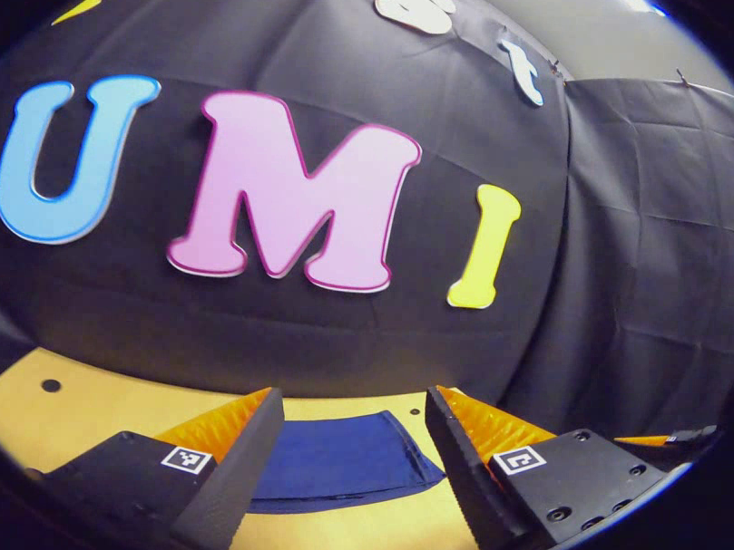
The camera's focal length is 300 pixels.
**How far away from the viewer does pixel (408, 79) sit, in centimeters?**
36.4

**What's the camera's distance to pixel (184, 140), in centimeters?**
27.7

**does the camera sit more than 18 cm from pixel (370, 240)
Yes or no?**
Yes

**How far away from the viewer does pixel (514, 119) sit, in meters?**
0.462

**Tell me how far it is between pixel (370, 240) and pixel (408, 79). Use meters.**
0.311

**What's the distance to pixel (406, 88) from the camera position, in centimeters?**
36.8

